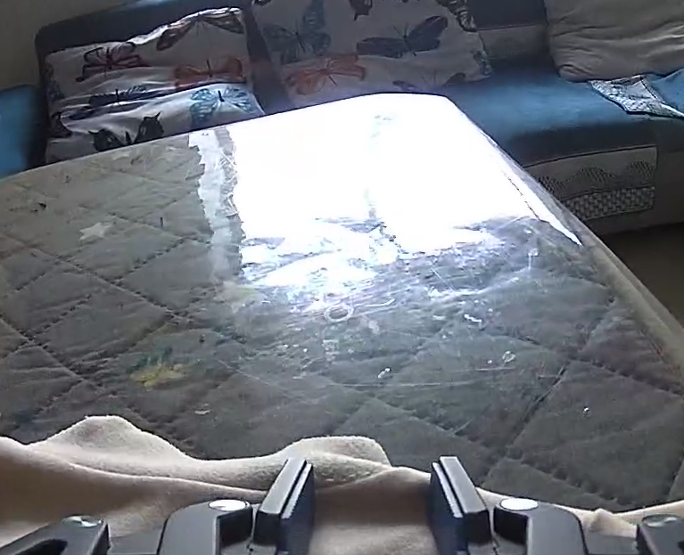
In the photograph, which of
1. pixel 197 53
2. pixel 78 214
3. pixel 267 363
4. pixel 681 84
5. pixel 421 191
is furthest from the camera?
pixel 197 53

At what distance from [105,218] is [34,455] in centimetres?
26.2

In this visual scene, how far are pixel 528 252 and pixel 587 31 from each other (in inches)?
72.28

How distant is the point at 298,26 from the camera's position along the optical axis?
1797mm

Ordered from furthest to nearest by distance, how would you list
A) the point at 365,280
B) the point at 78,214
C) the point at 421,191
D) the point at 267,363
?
the point at 78,214 → the point at 421,191 → the point at 365,280 → the point at 267,363

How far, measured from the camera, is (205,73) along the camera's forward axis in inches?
70.31

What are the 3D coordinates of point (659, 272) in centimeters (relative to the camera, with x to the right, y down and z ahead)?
(77.9, -2.1, 150.2)

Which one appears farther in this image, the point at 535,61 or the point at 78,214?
the point at 535,61

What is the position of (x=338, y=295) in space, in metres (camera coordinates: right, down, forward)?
(-0.002, 0.008, 0.286)

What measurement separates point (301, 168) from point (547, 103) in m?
1.33

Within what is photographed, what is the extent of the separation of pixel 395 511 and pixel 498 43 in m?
1.99

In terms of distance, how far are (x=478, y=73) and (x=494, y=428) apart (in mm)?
1783

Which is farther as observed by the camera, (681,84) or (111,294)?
(681,84)

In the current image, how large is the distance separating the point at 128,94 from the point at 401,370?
5.497ft

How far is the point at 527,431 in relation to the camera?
0.20 meters

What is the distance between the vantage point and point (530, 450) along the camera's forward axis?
0.19m

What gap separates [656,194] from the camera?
1507 mm

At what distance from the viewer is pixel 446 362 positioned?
0.24m

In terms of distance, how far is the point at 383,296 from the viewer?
28.1 centimetres

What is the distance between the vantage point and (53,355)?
276 mm

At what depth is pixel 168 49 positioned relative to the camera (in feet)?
5.78

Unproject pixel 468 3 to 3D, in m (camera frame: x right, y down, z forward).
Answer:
(0.381, -0.851, 1.896)

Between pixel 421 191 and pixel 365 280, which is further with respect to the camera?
pixel 421 191
